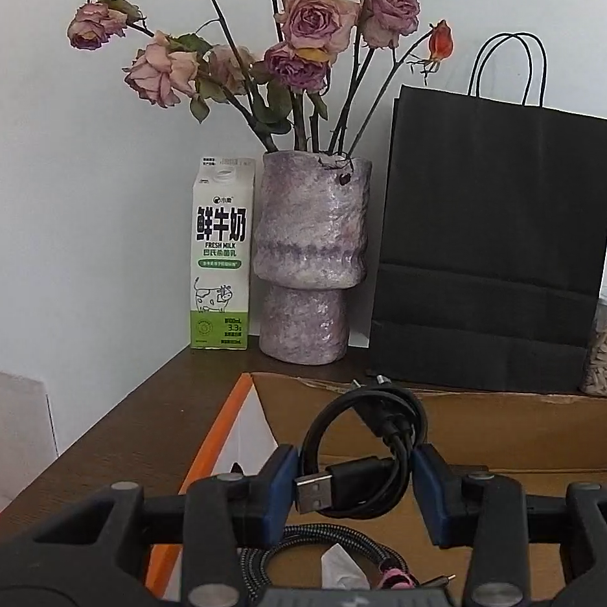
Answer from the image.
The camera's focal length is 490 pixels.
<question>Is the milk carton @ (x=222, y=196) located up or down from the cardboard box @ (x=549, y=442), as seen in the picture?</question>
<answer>up</answer>
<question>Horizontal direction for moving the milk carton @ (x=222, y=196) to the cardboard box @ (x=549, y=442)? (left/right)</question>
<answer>right</answer>
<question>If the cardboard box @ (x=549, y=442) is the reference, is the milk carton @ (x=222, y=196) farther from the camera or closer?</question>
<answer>farther</answer>
